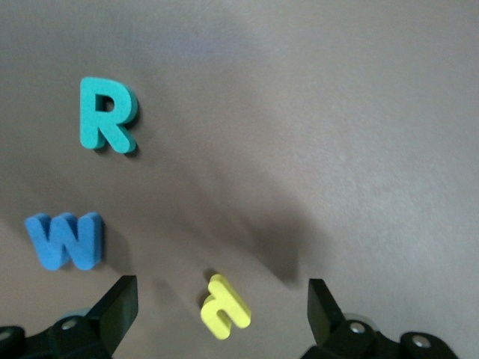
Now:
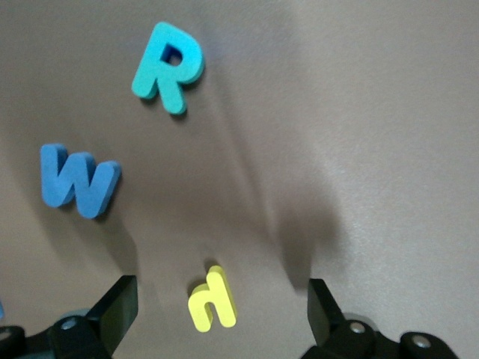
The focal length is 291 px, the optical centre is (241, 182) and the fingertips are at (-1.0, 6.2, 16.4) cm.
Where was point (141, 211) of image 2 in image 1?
[132, 247]
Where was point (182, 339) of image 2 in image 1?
[206, 348]
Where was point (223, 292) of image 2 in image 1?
[230, 298]
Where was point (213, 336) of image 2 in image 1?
[235, 340]
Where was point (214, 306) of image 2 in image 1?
[226, 313]
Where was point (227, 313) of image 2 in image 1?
[241, 317]
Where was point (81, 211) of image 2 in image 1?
[80, 265]
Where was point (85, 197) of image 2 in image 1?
[78, 251]
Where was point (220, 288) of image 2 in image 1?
[225, 295]
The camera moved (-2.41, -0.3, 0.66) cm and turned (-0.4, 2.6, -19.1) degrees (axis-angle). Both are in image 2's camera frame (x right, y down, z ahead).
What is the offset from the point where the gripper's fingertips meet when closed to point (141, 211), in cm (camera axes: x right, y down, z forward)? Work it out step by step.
Same point in image 1: (132, 247)
Lens distortion: small
Corrected for the turn = (132, 247) rotated by (0.4, -2.6, 19.1) degrees = (102, 204)
Disparity in x = 102 - 141 = -39 px
Pixels from centre = 102 - 241 = -139 px
Depth = (focal length * move right - pixels from centre * move ahead) / disparity = (291 * (-2.41) - (-139) * 0.66) / (-39) = (-701.31 - (-91.74)) / (-39) = -609.57 / (-39) = 15.6 cm
Right of the camera = (x - centre x) * depth / focal length = (141 - 241) * 15.6 / 291 = -5.4 cm
Down from the camera = (y - centre y) * depth / focal length = (211 - 182) * 15.6 / 291 = 1.6 cm
Offset = (right, down, depth) - fingertips = (-5.4, 1.6, 15.6) - (-1.0, 6.2, 16.4) = (-4.4, -4.6, -0.8) cm
Would the fingertips close on that exact spot? no
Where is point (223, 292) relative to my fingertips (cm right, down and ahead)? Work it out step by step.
Same point in image 1: (230, 298)
Lens distortion: small
Corrected for the turn = (230, 298) rotated by (0.4, -2.6, 19.1) degrees = (180, 284)
Disparity in x = 180 - 223 = -43 px
Pixels from centre = 180 - 241 = -61 px
Depth = (focal length * move right - pixels from centre * move ahead) / disparity = (291 * (-2.41) - (-61) * 0.66) / (-43) = (-701.31 - (-40.26)) / (-43) = -661.05 / (-43) = 15.4 cm
Right of the camera = (x - centre x) * depth / focal length = (223 - 241) * 15.4 / 291 = -1.0 cm
Down from the camera = (y - centre y) * depth / focal length = (292 - 182) * 15.4 / 291 = 5.8 cm
Offset = (right, down, depth) - fingertips = (-1.0, 5.8, 15.4) - (-1.0, 6.2, 16.4) = (0.0, -0.4, -1.0) cm
Would the fingertips close on that exact spot? yes
